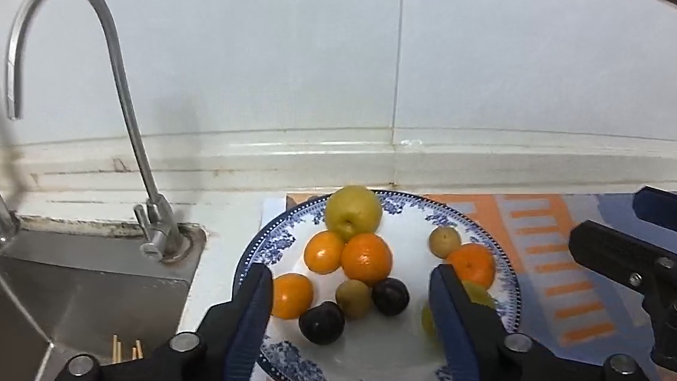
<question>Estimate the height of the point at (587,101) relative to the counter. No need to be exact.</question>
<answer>10cm.</answer>
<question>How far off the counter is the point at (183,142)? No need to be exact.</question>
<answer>5cm.</answer>
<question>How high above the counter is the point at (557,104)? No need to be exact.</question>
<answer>9cm.</answer>
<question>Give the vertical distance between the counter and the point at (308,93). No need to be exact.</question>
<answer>10cm.</answer>
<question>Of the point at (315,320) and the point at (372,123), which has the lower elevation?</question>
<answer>The point at (315,320).</answer>
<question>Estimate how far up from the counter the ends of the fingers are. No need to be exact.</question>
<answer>13cm.</answer>
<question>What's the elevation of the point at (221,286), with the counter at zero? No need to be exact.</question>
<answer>0cm.</answer>
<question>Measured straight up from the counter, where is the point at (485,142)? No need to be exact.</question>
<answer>4cm.</answer>
